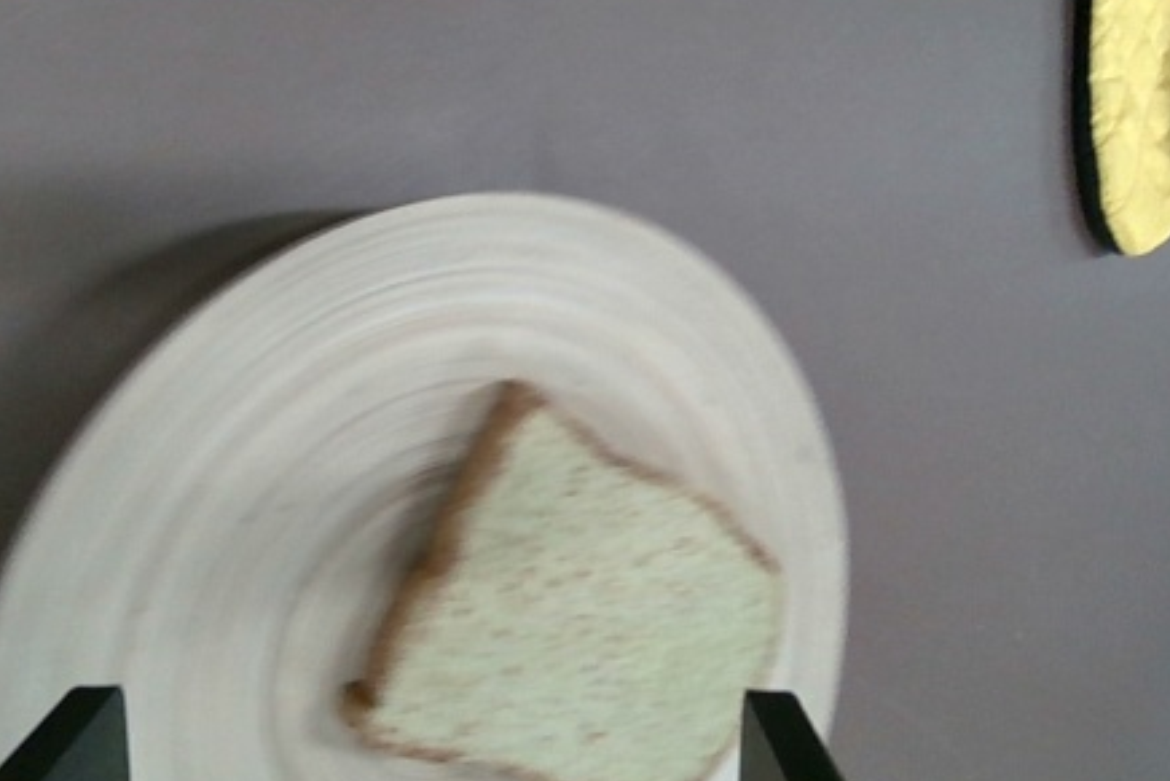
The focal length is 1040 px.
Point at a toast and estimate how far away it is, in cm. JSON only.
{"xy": [572, 618], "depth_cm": 33.6}
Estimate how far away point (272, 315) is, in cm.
26.9
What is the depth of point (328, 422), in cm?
29.4
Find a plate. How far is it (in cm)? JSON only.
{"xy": [226, 481], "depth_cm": 27.6}
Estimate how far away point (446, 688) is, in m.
0.316
